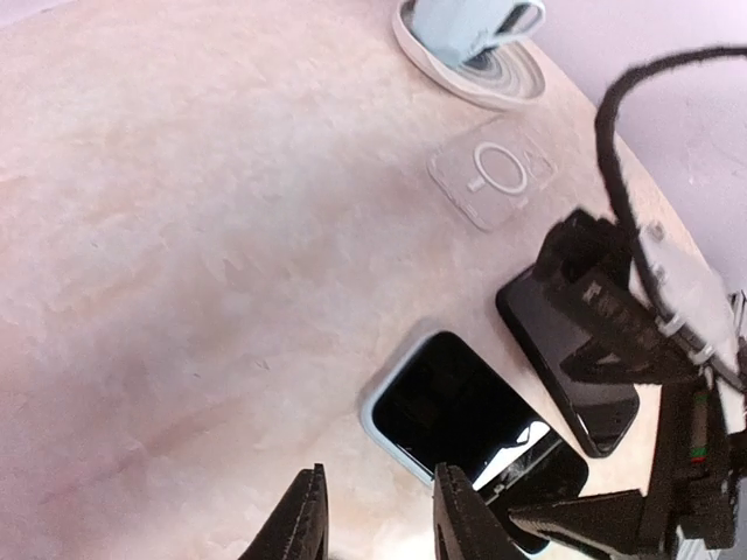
> If the phone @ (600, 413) is tapped gently on its right side as the camera sees it, so it shifts a bit, are the mug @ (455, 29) and the phone further apart or closer together afterwards?
closer together
> In a Cartesian frame with y pointing up over the image, would subtracting the y of the phone from the y of the mug give a positive or negative number?
positive
> Could the gripper sweep through the whole left half of the photo and hit the phone?
no
> If the mug were reflected across the gripper in the camera view, which side of the gripper would it end up on, left or right?
left
> Which of the phone or the mug leaves more empty space between itself and the top of the image?
the phone
